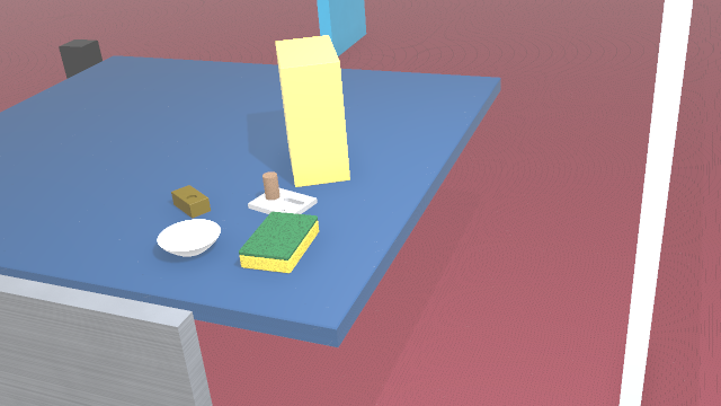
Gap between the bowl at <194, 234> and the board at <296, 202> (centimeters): 8
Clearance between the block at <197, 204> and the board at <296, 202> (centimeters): 6
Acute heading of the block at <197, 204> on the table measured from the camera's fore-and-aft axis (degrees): 36
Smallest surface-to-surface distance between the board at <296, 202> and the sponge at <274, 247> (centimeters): 2
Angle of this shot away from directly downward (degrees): 62
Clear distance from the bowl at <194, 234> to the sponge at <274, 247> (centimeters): 5
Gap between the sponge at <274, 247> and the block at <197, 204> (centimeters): 12
